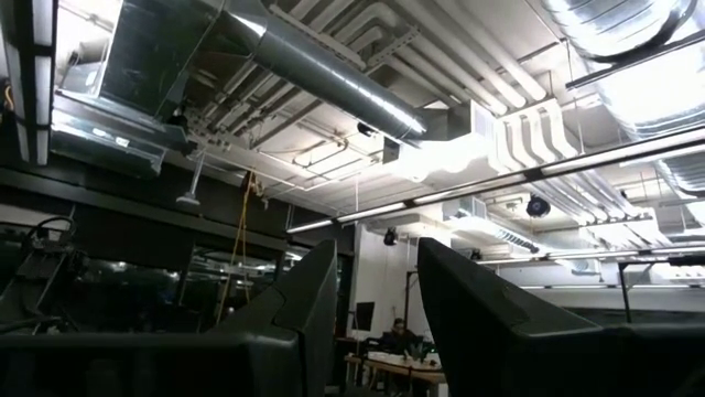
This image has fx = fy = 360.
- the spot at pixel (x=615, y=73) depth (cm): 178
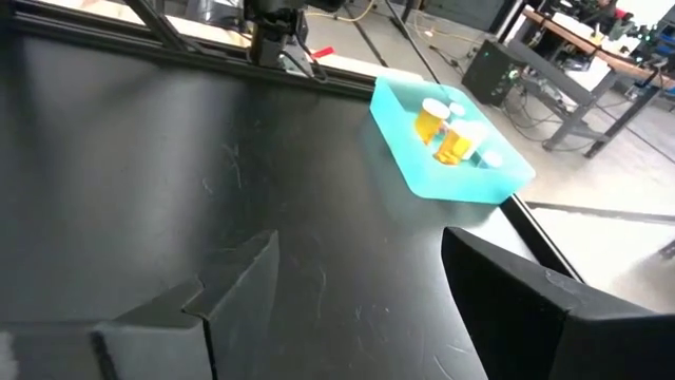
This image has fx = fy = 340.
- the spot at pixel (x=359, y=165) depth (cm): 49
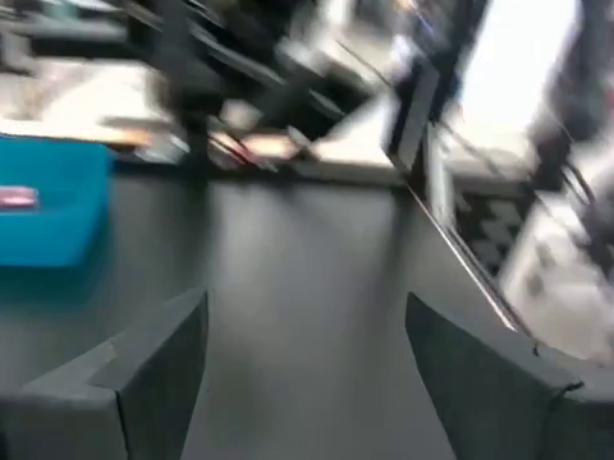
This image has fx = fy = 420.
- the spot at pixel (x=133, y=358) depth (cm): 6
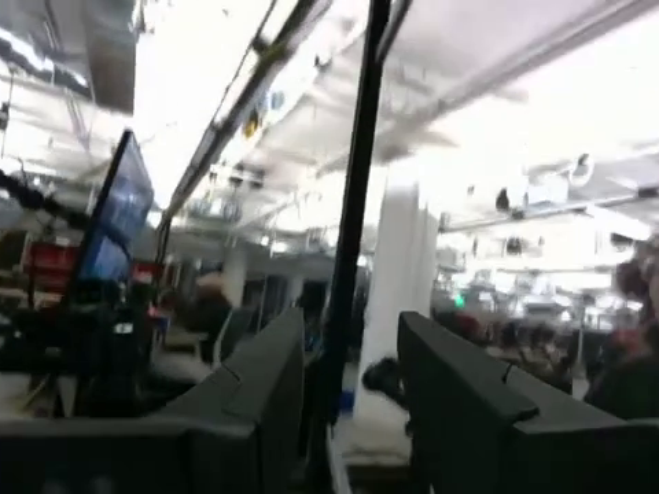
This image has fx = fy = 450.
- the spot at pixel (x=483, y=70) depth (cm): 250
